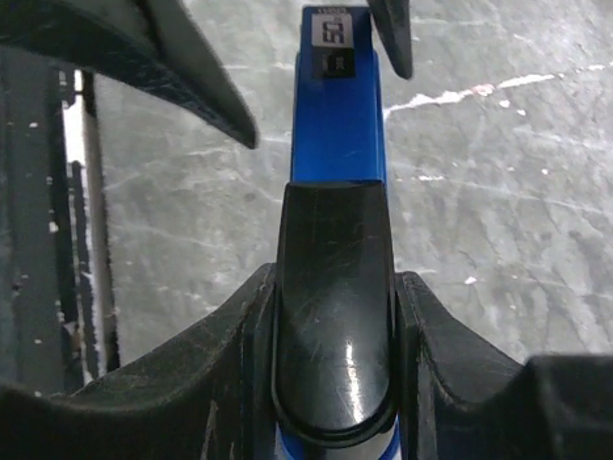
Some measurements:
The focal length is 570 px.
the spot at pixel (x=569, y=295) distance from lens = 0.232 m
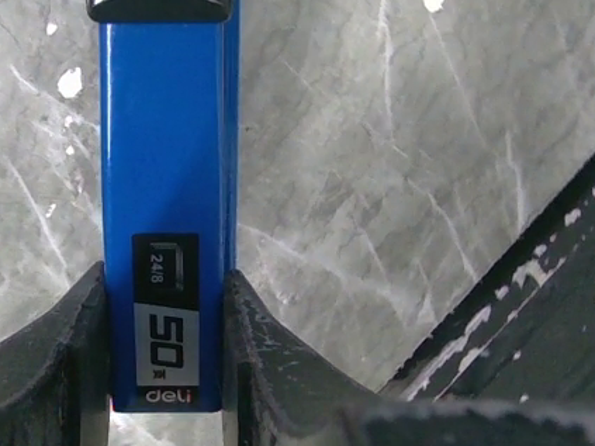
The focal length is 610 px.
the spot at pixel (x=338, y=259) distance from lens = 0.189 m
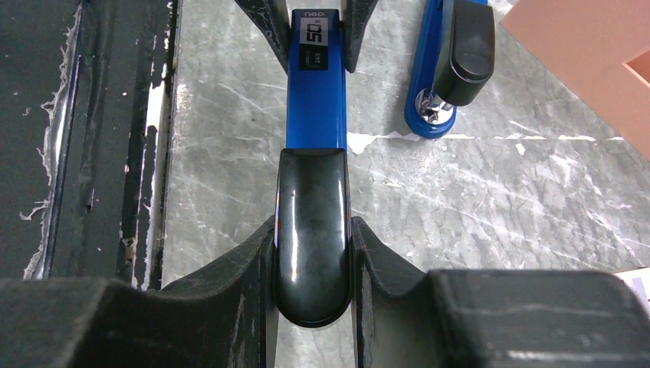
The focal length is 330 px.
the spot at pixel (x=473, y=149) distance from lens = 0.246 m
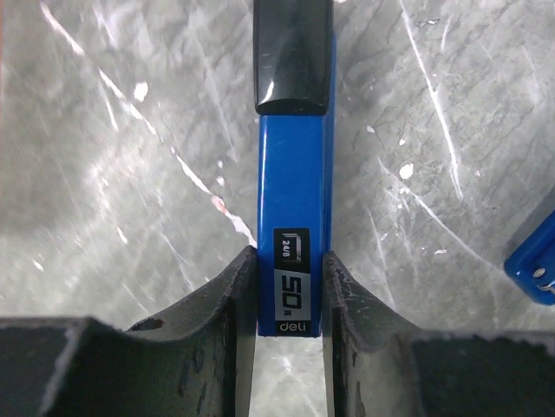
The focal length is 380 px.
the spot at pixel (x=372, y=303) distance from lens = 0.088 m
